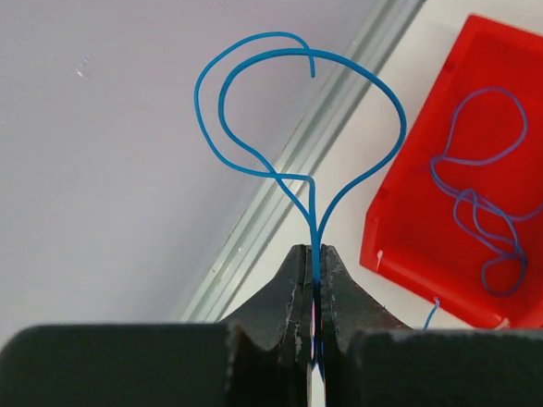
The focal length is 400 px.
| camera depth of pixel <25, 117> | 21.5 centimeters |
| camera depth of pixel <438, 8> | 31.9 centimeters |
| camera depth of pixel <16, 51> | 19.5 centimeters |
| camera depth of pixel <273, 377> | 4.7 centimeters |
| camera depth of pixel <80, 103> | 23.1 centimeters |
